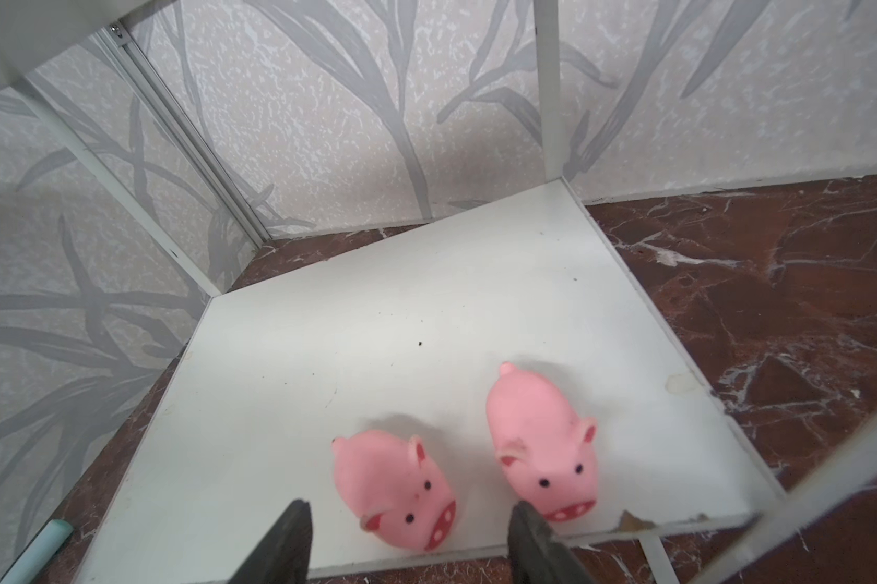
For the pink pig seen at (392, 485), the width is 3.1 cm.
From the lens, the pink pig seen at (392, 485) is about 12.0 cm away.
